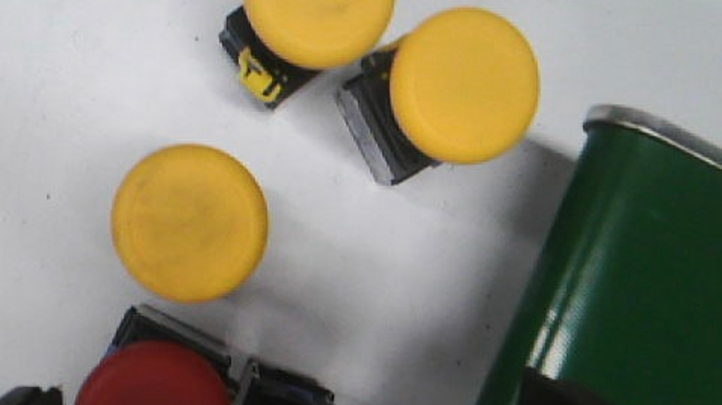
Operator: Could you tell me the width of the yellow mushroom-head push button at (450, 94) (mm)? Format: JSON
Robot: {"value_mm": 36}
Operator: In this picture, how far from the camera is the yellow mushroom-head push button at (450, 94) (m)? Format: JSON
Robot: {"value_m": 0.185}
